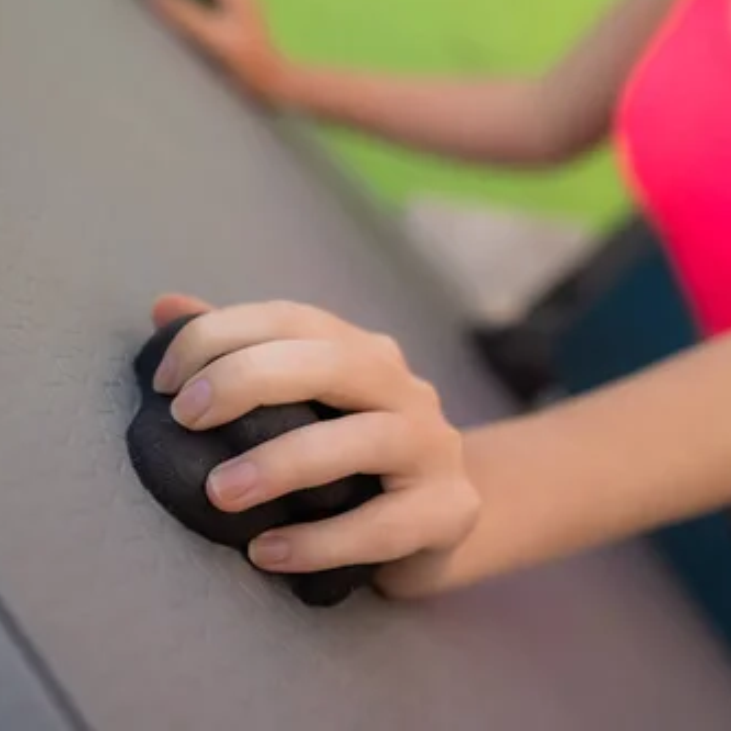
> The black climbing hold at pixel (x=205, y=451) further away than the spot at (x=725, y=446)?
no
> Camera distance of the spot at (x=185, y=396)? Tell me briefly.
Somewhere near 62.1 cm.
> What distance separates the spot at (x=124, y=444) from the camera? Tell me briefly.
About 63.8 cm.
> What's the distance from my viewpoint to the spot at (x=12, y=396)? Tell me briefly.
The depth is 62.2 cm.
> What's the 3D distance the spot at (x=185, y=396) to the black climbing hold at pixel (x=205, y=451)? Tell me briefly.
Around 1.9 cm, point to point.
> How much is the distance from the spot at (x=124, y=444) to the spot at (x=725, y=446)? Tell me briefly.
Looks like 22.4 cm.
